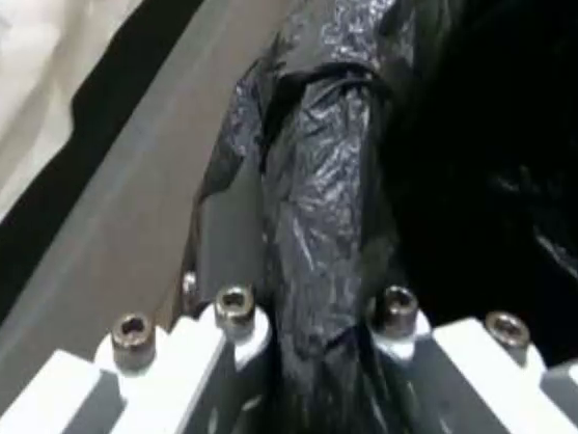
> Where along the depth axis is the black bag at (x=320, y=229), counting from the camera? No need to be exact.
0.10 m
> Where along the depth axis is the spot at (x=79, y=168), counting from the camera? No need to be exact.
0.47 m
> Where along the depth axis is the spot at (x=162, y=240), counting from the camera? No need to be exact.
0.61 m
> Where along the depth axis is the spot at (x=211, y=378), counting from the camera? No need to be exact.
0.08 m
> Where along the depth axis is the spot at (x=379, y=30), counting from the camera? No need to be exact.
0.12 m
> Where along the depth axis is the spot at (x=323, y=292), counting from the camera? No need to be exact.
0.10 m
> What is the distance between the camera and the spot at (x=166, y=36)? No need to be exact.
0.59 m
